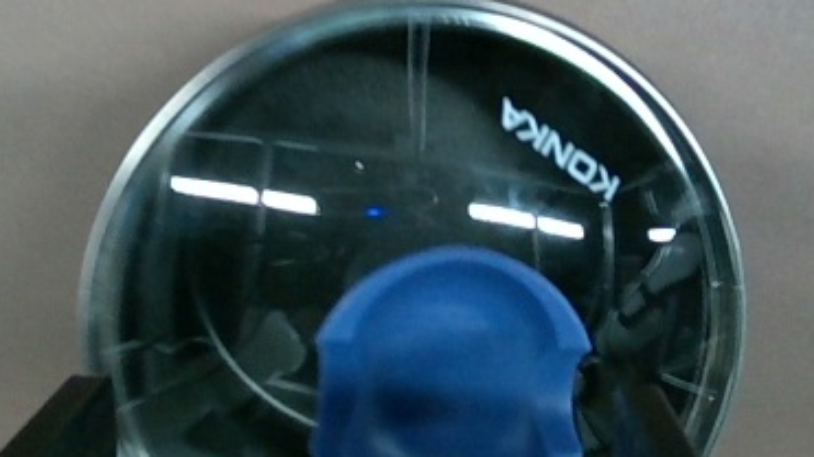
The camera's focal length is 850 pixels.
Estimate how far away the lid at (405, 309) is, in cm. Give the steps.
Physical span ≈ 16.9 cm
Opposite edges: (84, 309), (742, 309)
Span in pixels = 742 − 84 = 658 px
Distance from the camera = focal length × physical span ÷ span in pixels = 850 × 16.9 ÷ 658 = 21.8 cm
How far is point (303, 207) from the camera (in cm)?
21.5
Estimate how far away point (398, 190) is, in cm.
21.7
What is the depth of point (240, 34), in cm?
29.5
